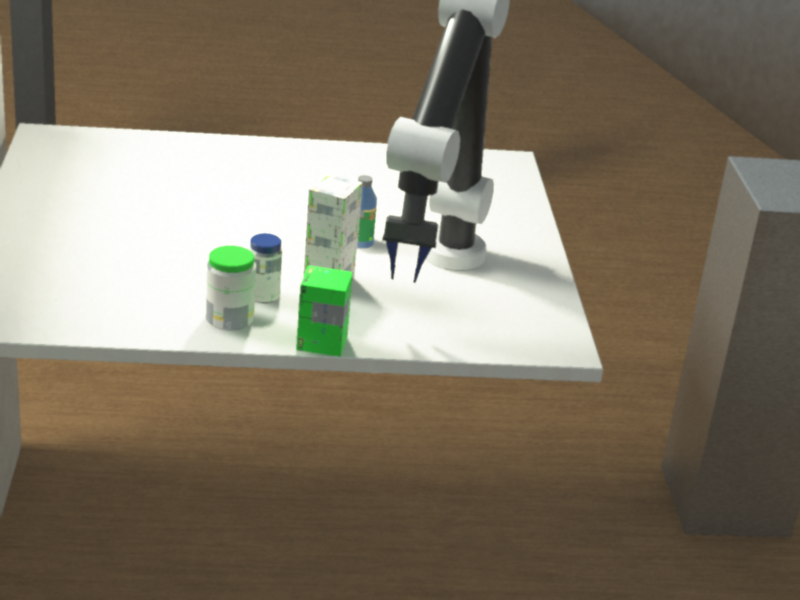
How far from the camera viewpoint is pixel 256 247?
8.550 feet

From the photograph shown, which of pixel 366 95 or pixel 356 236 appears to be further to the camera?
pixel 366 95

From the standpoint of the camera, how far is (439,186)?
2.78m

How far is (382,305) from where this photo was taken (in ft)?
8.84

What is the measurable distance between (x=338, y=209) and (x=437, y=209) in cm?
25.4

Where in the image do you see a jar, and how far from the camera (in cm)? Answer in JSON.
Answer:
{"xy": [267, 266], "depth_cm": 261.9}

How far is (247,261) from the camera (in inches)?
99.34

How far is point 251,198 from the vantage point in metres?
3.03

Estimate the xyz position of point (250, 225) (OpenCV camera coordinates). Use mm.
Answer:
(-298, -149, 2923)

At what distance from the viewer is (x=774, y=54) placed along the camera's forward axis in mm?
5702

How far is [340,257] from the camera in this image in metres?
2.67

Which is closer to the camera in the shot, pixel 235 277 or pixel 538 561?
pixel 235 277

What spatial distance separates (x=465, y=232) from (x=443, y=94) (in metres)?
0.40

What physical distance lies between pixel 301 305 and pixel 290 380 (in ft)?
5.22

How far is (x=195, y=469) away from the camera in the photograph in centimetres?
367.1

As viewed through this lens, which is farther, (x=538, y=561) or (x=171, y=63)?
(x=171, y=63)

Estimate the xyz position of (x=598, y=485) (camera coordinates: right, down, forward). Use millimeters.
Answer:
(509, 476, 3758)

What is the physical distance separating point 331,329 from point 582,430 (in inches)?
63.68
